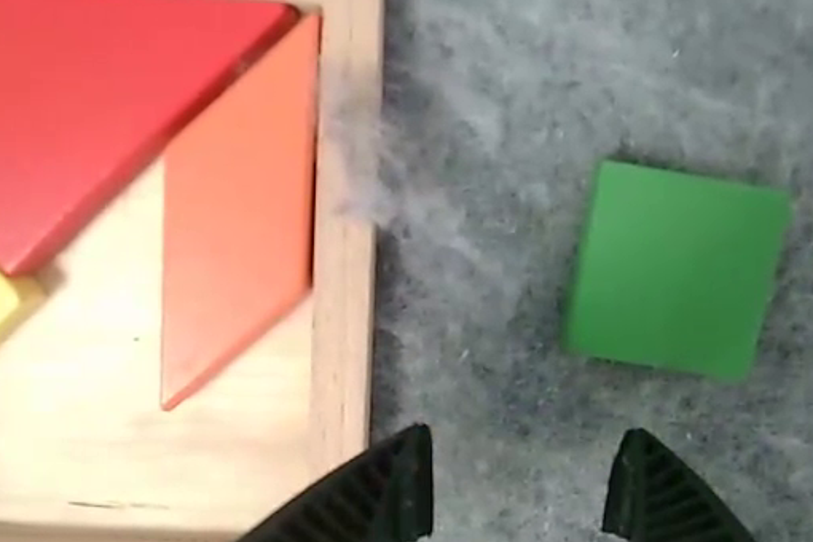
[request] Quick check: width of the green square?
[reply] 38 mm.
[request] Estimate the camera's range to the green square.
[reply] 139 mm.
